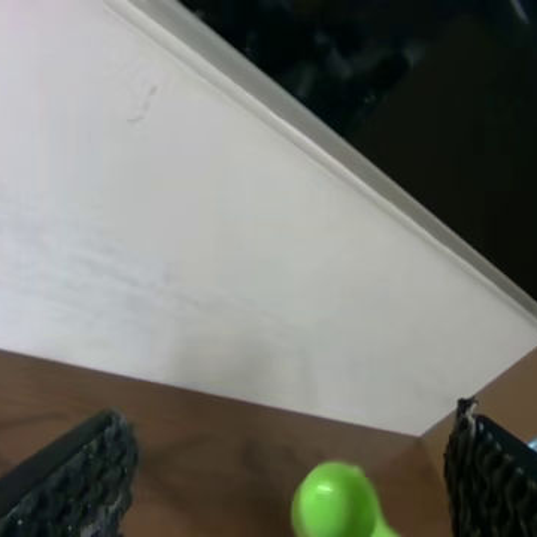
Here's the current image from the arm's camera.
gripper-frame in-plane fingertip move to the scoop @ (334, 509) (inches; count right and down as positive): (1, 6)
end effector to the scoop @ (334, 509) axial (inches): 4
